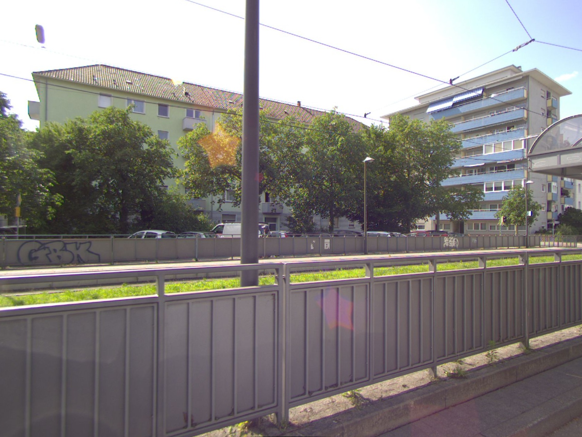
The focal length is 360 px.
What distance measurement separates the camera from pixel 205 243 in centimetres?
1363

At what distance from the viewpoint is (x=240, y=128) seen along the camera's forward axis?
7.15 ft

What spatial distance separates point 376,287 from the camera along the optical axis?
863 cm

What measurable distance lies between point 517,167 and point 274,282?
5270 cm

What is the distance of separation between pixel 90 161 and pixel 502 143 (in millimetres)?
52985

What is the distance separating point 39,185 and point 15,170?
5437mm

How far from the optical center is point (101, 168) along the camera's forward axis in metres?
20.8

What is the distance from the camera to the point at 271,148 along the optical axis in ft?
85.0

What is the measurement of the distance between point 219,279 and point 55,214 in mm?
18220

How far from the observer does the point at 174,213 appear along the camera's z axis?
2474 centimetres

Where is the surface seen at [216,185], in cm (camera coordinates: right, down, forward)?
(-568, -244, 2734)

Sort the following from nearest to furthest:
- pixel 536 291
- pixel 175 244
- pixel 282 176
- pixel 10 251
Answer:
pixel 536 291 < pixel 10 251 < pixel 175 244 < pixel 282 176

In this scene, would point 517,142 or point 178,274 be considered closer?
point 178,274

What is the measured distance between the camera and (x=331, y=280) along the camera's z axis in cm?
976

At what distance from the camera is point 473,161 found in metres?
55.0

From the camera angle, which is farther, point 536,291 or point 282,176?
point 282,176

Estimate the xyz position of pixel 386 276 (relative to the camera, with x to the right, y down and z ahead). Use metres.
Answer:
(2.77, 1.62, 10.37)

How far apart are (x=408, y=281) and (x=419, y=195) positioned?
30.8 m

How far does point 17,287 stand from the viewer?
855cm

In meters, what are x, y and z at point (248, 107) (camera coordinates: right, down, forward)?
(-0.25, -0.64, 2.15)

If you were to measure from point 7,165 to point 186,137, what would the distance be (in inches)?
471

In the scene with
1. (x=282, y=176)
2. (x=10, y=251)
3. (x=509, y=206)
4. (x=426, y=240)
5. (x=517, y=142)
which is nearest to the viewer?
(x=10, y=251)

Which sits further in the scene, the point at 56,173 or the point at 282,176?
the point at 282,176
